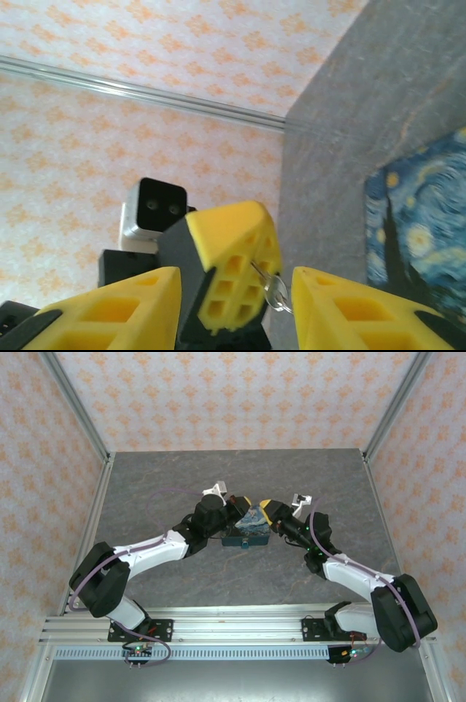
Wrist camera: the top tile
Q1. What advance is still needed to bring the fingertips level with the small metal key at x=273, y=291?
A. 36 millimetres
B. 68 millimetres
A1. A

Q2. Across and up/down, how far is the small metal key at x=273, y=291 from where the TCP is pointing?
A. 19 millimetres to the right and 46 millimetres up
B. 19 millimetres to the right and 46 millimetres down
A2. B

